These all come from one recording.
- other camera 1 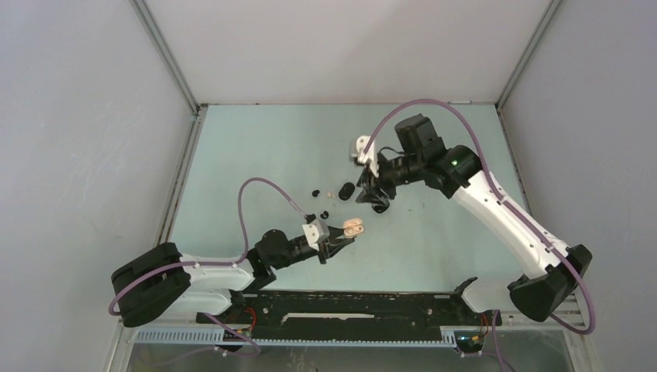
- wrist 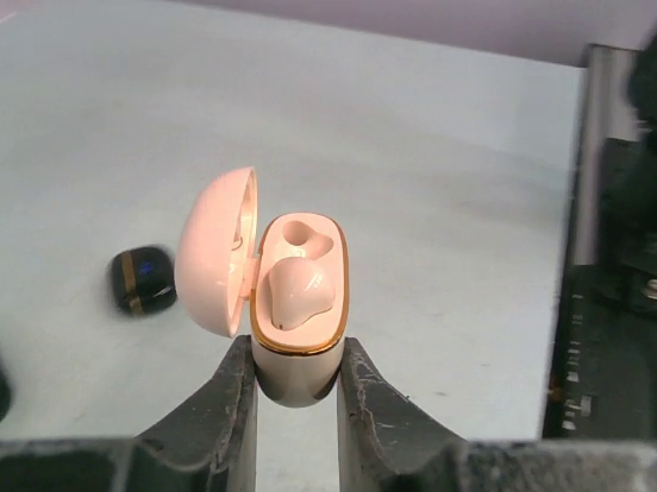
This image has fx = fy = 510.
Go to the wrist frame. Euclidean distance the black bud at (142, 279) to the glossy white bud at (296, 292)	24.3 centimeters
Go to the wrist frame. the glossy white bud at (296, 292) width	1.5 centimeters
